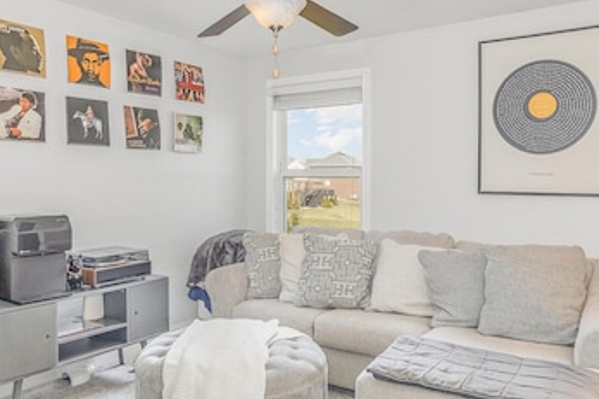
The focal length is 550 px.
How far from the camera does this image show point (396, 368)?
2.30 meters

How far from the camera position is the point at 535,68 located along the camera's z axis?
12.3 ft

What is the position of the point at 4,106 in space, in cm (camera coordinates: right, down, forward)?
(-175, -55, 320)

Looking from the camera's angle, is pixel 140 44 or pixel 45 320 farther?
pixel 140 44

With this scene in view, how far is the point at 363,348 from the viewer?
126 inches

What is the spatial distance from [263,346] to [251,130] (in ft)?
9.30

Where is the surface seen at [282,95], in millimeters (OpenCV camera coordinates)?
(-163, -931, 4960)

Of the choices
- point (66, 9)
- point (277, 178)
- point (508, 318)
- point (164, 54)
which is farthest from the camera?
point (277, 178)

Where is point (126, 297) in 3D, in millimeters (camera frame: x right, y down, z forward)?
(-1100, 625, 3454)

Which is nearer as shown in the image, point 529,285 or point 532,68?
point 529,285

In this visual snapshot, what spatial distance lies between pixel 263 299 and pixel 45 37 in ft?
7.24

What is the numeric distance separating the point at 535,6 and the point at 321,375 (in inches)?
108

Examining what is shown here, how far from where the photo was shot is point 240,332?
2770mm

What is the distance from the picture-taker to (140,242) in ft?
13.4

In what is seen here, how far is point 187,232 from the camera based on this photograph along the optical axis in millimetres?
4487

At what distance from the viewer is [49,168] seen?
3449 mm

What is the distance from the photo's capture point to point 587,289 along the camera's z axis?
9.98ft

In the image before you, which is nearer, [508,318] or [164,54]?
[508,318]

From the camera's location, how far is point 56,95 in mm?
3490

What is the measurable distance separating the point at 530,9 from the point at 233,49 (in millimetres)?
2339

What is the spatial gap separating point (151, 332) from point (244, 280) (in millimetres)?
711

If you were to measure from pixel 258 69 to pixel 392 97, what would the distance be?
1377mm

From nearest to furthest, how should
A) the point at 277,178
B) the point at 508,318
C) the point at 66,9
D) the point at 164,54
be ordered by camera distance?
the point at 508,318 → the point at 66,9 → the point at 164,54 → the point at 277,178
